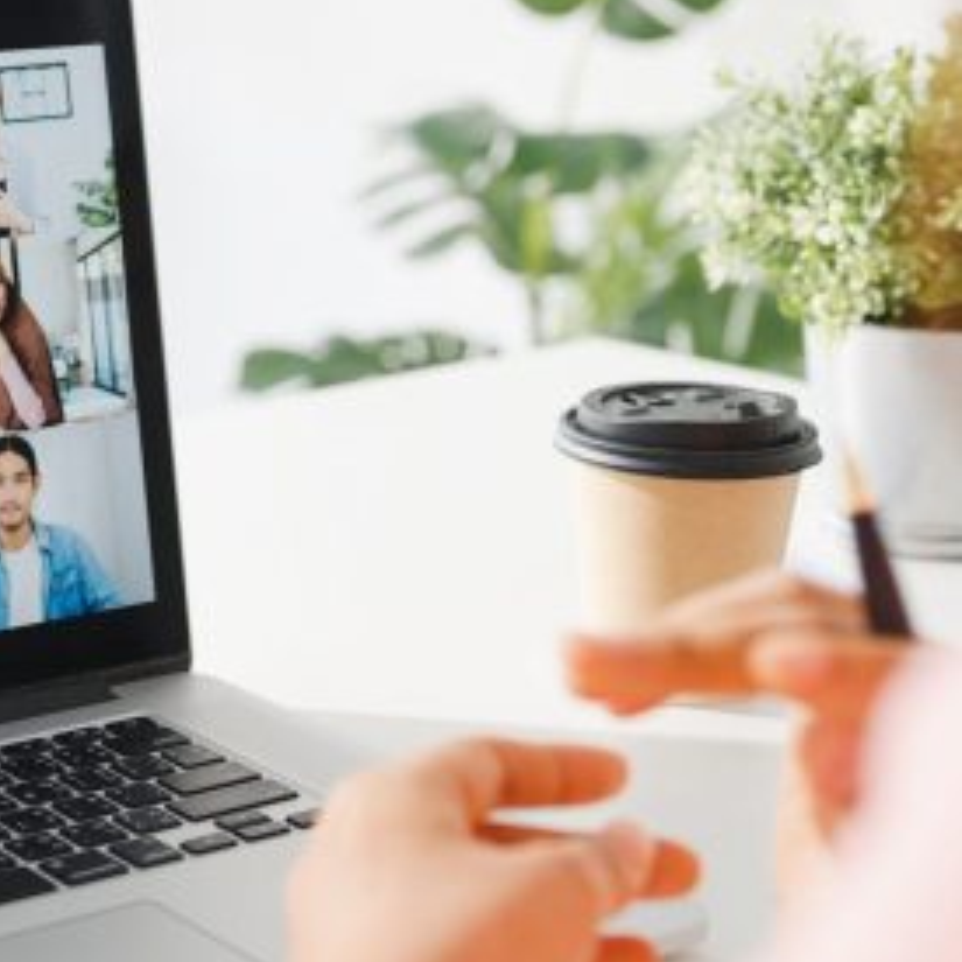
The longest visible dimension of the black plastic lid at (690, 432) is 0.3 feet.
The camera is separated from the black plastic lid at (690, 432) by 4.1 feet.
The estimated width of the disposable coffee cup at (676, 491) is 0.3 feet.
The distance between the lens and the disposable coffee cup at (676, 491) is 4.1 feet.
